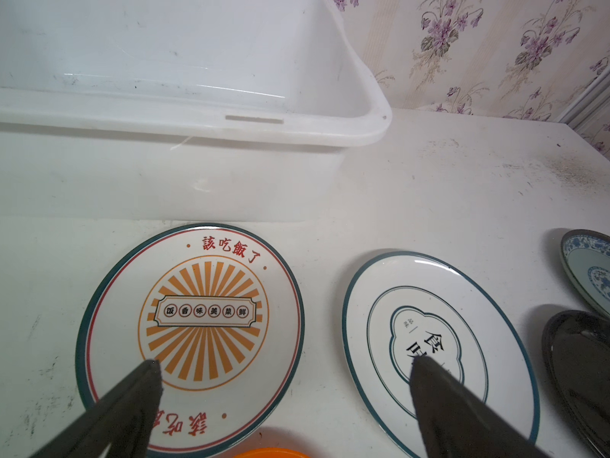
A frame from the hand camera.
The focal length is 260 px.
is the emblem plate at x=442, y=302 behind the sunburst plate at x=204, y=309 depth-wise Yes.
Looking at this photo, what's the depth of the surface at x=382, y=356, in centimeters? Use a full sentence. From the viewpoint of this photo, the surface at x=382, y=356 is 23.9 centimeters away.
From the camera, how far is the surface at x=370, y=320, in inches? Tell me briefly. The surface at x=370, y=320 sits 10.1 inches from the camera.
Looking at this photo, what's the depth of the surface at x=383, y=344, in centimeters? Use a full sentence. The surface at x=383, y=344 appears at a camera distance of 24.6 centimeters.
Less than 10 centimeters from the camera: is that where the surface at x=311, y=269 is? No.
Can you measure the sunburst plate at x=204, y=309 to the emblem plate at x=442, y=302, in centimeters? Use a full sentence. The 3D distance between the sunburst plate at x=204, y=309 and the emblem plate at x=442, y=302 comes to 24.4 centimeters.
